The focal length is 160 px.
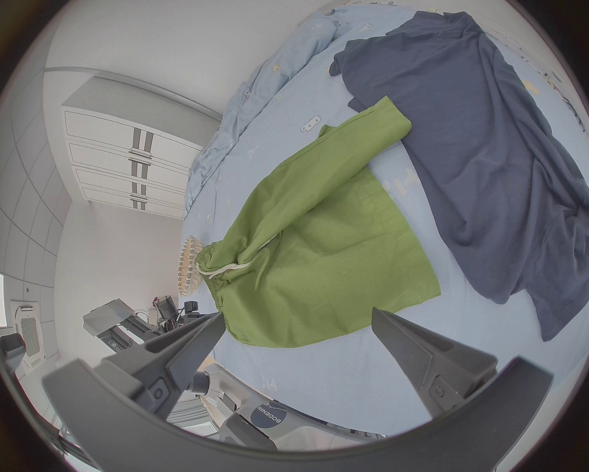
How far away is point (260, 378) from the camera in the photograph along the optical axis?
0.288 metres

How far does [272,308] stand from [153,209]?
2.560 metres

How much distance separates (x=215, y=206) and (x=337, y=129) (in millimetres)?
587

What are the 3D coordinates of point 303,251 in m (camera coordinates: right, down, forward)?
(0.016, 0.024, 0.255)

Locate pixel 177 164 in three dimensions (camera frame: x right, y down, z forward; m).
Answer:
(-1.151, -0.703, 1.272)

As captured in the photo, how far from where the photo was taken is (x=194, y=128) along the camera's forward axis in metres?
1.140

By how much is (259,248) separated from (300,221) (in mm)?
93

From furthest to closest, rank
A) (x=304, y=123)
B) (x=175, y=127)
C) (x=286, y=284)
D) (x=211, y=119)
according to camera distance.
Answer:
(x=211, y=119)
(x=175, y=127)
(x=304, y=123)
(x=286, y=284)

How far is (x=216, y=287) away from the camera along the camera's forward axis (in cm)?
40.7

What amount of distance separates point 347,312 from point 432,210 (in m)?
0.161

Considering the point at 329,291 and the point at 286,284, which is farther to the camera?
the point at 286,284

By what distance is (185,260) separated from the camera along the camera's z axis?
2.394ft

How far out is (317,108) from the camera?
299mm

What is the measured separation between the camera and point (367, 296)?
17.8cm

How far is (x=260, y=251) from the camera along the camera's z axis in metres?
0.302

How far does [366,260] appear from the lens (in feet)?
0.614

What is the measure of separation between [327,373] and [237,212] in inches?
17.88

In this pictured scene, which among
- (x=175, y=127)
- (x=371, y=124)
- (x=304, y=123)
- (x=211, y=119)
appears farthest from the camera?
(x=211, y=119)

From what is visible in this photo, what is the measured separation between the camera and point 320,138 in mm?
262

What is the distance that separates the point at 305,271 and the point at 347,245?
0.079 metres

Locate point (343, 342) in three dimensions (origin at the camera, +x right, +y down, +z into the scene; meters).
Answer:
(0.068, 0.147, 0.190)

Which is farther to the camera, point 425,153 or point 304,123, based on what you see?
point 304,123

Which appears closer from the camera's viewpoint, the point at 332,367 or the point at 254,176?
the point at 332,367
